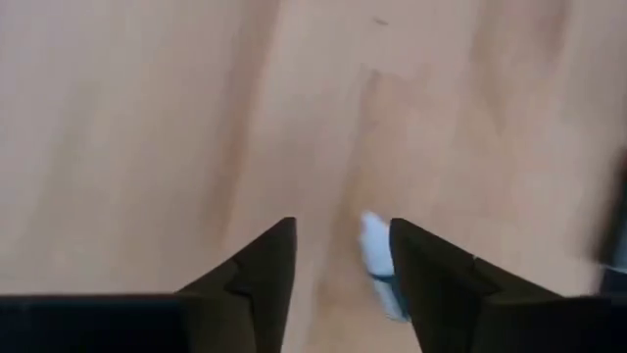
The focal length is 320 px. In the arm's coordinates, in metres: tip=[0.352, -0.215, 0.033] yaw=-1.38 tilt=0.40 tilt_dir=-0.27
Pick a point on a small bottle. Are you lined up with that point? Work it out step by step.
Small bottle: at (375, 228)
Going straight down, the gripper lands at: (323, 222)
Gap right in the picture: about 0.026 m
Gap up in the picture: about -0.004 m
Picture right, in the arm's axes = (cos(yaw), sin(yaw)) = (cos(-1.38), sin(-1.38)) = (0.190, -0.982)
Picture up, in the arm's axes = (-sin(yaw), cos(yaw)) = (0.982, 0.190)
Move = gap right * picture right + gap up * picture up = 0.026 * (0.190, -0.982) + (-0.004) * (0.982, 0.190) = (0.001, -0.026) m
Target = tip + move = (0.352, -0.215) + (0.001, -0.026) = (0.353, -0.241) m
Length of the move = sqrt(0.001^2 + (-0.026)^2) = 0.026 m
Lined up (within 0.02 m)? 0.026 >= 0.02, so no
